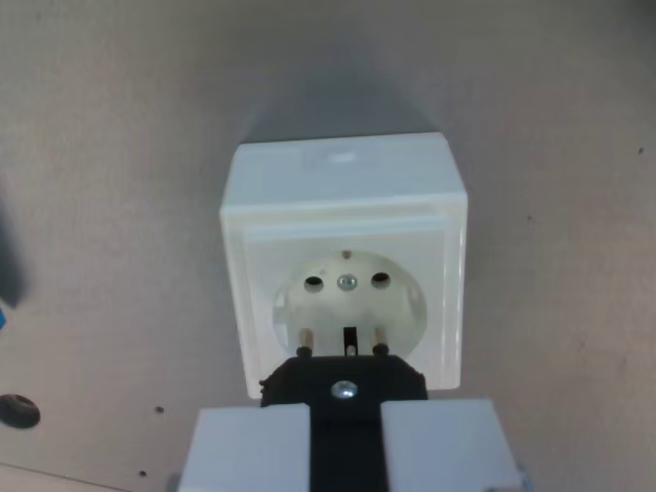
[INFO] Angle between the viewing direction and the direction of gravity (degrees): 27
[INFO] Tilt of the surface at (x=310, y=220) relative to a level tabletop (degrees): 26
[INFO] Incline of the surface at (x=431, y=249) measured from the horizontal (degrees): 7
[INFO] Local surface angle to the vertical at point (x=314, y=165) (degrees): 2
